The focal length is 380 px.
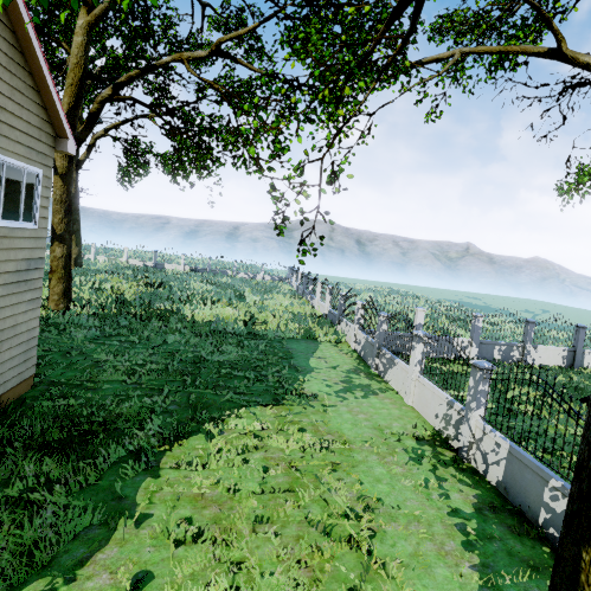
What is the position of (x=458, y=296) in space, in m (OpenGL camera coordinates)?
(29.71, -0.06, -67.27)

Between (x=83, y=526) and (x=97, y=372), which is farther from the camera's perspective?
(x=97, y=372)

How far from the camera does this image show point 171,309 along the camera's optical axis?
21.7 m

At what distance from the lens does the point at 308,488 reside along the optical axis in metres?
7.30

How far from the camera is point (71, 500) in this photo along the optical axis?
6.19m

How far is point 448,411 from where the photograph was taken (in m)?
10.2

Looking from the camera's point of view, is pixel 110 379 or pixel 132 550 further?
pixel 110 379

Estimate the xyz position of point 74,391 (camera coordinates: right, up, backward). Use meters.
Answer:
(-5.64, -2.42, -10.18)

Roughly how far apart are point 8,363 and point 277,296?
23519mm

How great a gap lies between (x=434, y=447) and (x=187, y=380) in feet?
23.8

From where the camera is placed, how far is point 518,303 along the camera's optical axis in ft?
223

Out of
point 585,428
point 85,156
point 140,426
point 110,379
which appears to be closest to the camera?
point 585,428

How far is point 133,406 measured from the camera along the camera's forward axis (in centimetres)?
932

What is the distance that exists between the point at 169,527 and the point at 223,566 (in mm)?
1102

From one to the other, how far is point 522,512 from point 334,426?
14.1ft

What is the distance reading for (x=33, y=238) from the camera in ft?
30.3

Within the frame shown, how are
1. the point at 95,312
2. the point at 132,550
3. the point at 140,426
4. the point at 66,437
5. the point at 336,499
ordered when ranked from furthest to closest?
1. the point at 95,312
2. the point at 140,426
3. the point at 66,437
4. the point at 336,499
5. the point at 132,550

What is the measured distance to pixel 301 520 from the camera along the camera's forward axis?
21.2 ft

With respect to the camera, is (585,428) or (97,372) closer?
(585,428)

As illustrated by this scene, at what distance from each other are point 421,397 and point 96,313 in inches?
599

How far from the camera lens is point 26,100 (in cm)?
812

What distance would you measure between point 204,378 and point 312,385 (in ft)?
11.4

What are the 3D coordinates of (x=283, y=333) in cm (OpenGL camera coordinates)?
(-53, -184, -1923)
